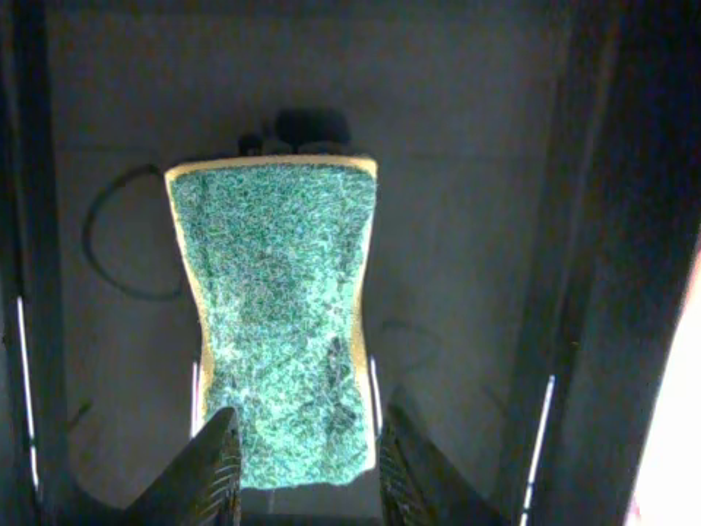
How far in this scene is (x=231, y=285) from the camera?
0.390ft

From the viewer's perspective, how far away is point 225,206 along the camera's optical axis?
0.370 ft

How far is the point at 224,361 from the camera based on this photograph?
12.6 centimetres

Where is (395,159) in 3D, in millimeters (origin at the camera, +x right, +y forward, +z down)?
(13, 144, -31)

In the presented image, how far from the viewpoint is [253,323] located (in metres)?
0.12

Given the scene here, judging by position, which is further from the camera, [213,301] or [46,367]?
[46,367]

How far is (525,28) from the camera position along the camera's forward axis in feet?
0.46

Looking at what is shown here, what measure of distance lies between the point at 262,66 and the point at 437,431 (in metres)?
0.13

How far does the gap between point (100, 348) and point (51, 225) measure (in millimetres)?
42

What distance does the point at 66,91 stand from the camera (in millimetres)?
129

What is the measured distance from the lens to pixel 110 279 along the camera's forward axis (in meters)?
0.14

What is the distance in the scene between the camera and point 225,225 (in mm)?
114

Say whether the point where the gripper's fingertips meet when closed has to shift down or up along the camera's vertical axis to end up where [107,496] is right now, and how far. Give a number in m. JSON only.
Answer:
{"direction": "down", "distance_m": 0.049}

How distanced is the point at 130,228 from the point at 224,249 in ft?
0.14

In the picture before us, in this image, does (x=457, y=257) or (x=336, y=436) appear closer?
(x=336, y=436)

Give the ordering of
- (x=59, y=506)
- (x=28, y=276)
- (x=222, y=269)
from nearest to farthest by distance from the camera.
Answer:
(x=222, y=269), (x=28, y=276), (x=59, y=506)

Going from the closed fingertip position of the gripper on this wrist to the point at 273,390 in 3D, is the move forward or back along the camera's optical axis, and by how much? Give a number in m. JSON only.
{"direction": "forward", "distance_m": 0.031}

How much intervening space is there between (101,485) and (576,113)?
0.20 meters

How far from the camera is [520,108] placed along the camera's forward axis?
0.14 m

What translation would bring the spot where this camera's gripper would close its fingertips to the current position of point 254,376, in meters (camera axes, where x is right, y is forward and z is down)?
(-0.017, 0.030, -0.004)

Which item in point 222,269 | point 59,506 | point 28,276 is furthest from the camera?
point 59,506

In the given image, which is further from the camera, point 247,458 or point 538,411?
point 538,411

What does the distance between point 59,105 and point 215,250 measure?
67 millimetres

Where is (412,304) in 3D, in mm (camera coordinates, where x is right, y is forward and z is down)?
(20, 155, 13)

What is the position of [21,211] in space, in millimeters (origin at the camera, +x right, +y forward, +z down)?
(-99, 134, -16)

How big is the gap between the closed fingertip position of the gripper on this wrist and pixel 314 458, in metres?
0.04

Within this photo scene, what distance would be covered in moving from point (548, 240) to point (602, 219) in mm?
16
